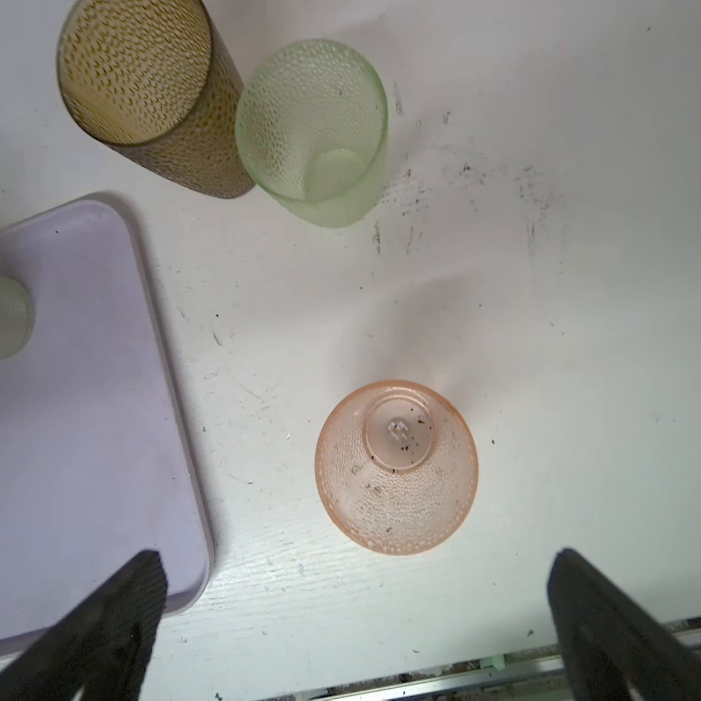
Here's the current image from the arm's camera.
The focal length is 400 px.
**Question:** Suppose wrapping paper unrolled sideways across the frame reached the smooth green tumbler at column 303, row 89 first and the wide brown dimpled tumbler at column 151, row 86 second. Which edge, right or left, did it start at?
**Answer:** right

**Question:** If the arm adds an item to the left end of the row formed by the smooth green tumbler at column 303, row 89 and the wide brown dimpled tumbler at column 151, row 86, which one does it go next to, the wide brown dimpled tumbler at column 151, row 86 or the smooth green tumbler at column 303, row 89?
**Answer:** the wide brown dimpled tumbler

